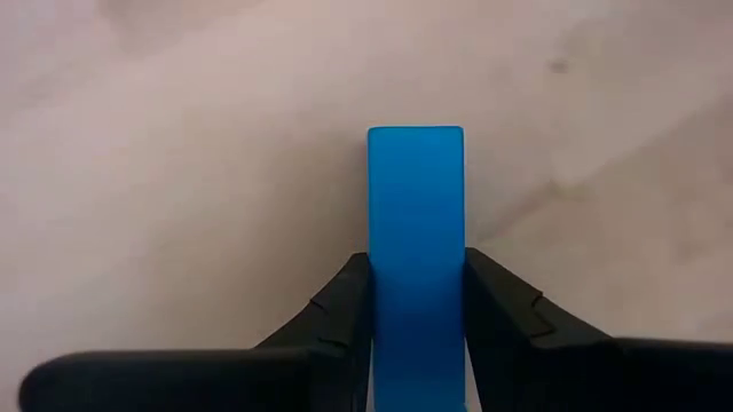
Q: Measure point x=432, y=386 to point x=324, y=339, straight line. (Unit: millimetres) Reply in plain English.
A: That's roughly 46 mm.
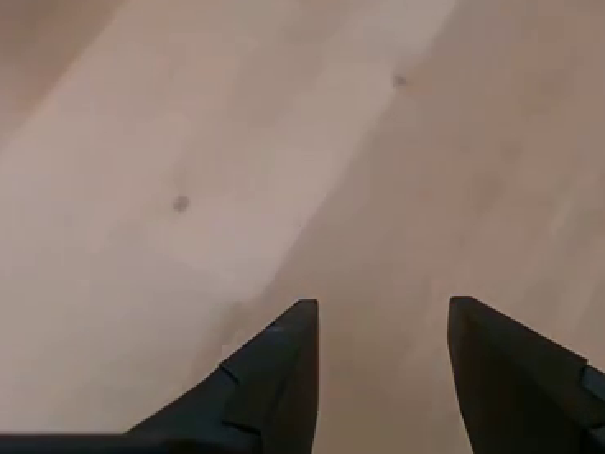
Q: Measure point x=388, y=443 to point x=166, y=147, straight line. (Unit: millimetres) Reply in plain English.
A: That's roughly 117 mm.
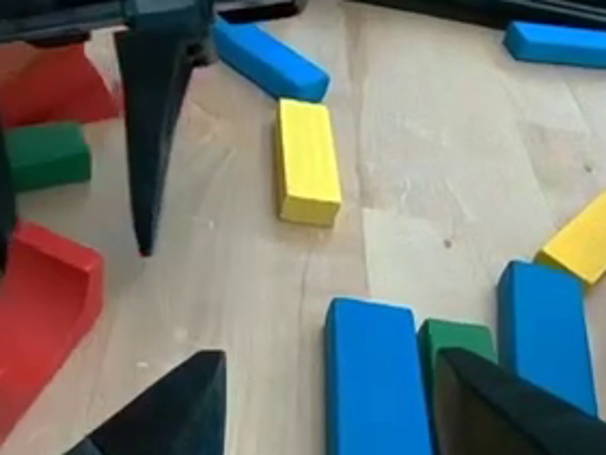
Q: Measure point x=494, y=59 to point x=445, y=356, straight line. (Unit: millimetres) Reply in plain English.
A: That's roughly 381 mm.
